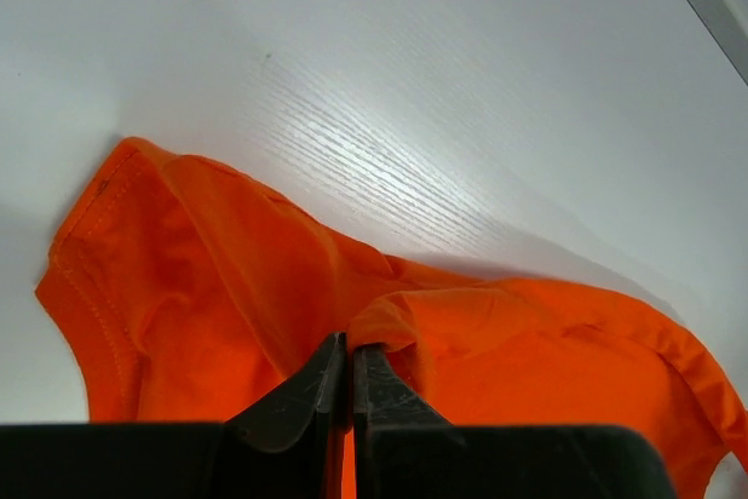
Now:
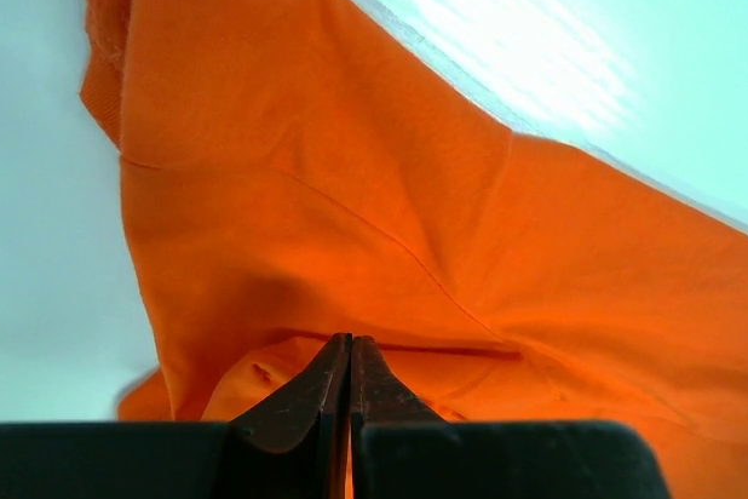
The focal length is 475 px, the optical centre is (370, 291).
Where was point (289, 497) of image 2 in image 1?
on the gripper
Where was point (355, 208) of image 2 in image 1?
[182, 395]
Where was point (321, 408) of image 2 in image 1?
on the gripper
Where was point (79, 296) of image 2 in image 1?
out of view
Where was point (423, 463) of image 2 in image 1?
on the gripper
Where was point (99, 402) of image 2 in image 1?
out of view
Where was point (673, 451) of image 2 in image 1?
out of view
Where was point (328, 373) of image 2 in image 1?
on the gripper
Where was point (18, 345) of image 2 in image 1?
out of view
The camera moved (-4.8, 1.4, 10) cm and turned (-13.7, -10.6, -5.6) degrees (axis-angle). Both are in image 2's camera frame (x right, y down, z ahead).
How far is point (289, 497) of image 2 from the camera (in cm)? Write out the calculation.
Same point in image 1: it moves with the camera, so can't triangulate
Depth ≈ 5.2 cm
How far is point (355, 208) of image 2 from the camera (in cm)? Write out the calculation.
Same point in image 1: (182, 395)
Lens distortion: small
With the camera's turn undone = (182, 395) rotated by (13.7, 10.6, 5.6) degrees = (277, 264)
Disparity in x = 277 − 355 = -78 px
Pixels from centre = 277 − 370 = -93 px
Depth = (focal length × move right − pixels from centre × move ahead) ÷ disparity = (475 × (-4.8) − (-93) × 10) ÷ (-78) = (-2280 − (-930)) ÷ (-78) = -1350 ÷ (-78) = 17.3 cm
